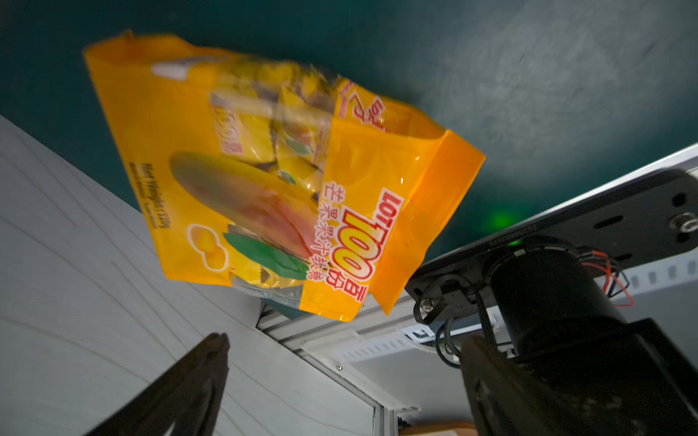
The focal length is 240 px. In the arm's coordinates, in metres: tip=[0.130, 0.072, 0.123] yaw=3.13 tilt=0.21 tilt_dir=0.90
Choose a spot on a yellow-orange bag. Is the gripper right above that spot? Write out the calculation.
Yellow-orange bag: pixel (299, 182)
Where the gripper would land: (358, 242)
Error right in the picture ≈ -0.031 m
Error up in the picture ≈ 0.034 m
Picture right, in the arm's axes = (cos(yaw), sin(yaw)) = (cos(3.13), sin(3.13)) = (-1.000, 0.012)
Picture up, in the arm's axes = (-sin(yaw), cos(yaw)) = (-0.012, -1.000)
Move = error right × picture right + error up × picture up = -0.031 × (-1.000, 0.012) + 0.034 × (-0.012, -1.000) = (0.031, -0.034) m
Target = tip + move = (0.130, 0.072) + (0.031, -0.034) = (0.161, 0.038) m
Length of the move = √(0.031² + (-0.034)²) = 0.046 m
Lined up (within 0.02 m)? 0.046 ≥ 0.02, so no
